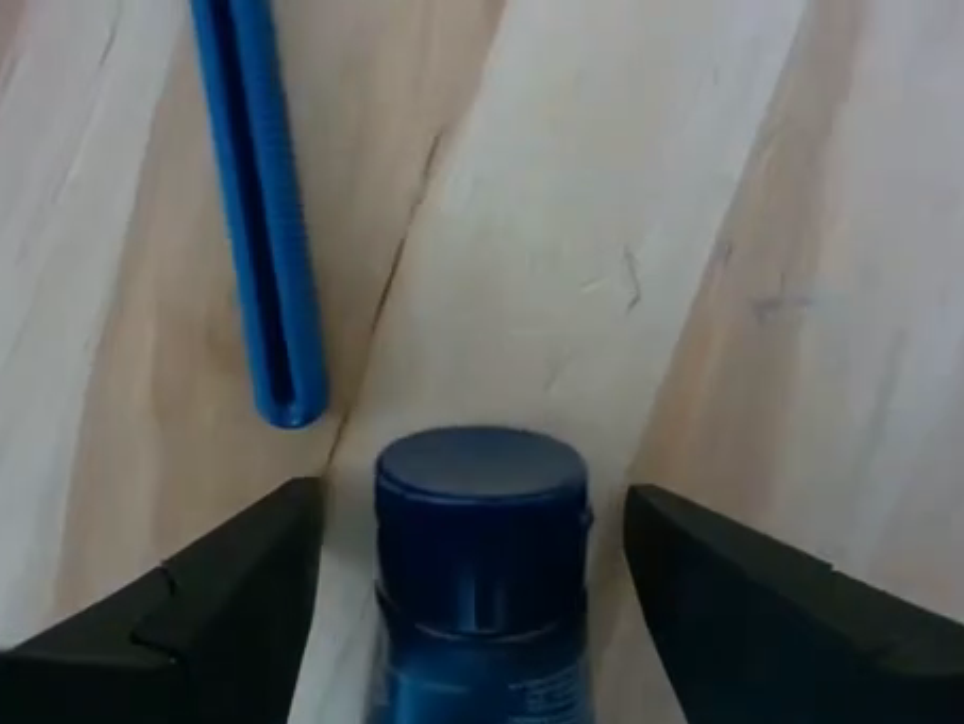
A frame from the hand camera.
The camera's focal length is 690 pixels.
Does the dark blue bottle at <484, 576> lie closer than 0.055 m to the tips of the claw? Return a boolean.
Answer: True
